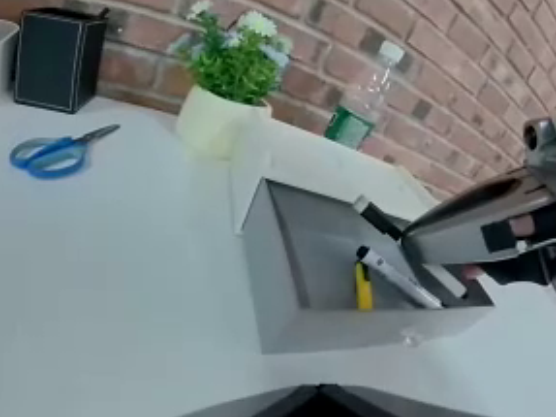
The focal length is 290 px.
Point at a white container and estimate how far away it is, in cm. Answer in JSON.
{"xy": [210, 123], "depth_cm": 34.2}
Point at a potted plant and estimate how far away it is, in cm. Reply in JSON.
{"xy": [239, 63], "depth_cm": 31.6}
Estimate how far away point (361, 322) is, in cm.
19.1
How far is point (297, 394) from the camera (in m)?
0.10
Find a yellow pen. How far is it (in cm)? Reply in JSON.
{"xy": [359, 270], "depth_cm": 28.9}
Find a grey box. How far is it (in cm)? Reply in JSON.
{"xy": [299, 235], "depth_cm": 30.1}
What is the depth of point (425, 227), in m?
0.20
